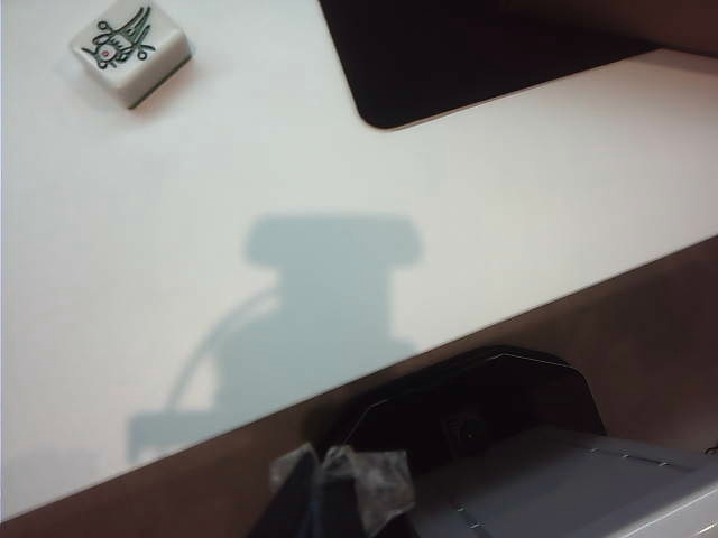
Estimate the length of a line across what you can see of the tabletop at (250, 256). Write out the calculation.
Physical size ≈ 34.5 cm
Endpoints: (8, 256), (662, 256)
Apparent size = 662 - 8 = 654 px
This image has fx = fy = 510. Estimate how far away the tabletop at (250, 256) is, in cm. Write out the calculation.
Depth = focal length × physical size / apparent size = 510 × 34.5 / 654 = 26.9 cm
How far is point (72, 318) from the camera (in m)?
0.24
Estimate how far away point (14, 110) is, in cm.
24.7
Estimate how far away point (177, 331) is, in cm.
24.9
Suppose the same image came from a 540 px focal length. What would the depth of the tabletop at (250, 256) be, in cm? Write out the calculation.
Depth = focal length × physical size / apparent size = 540 × 34.5 / 654 = 28.5 cm
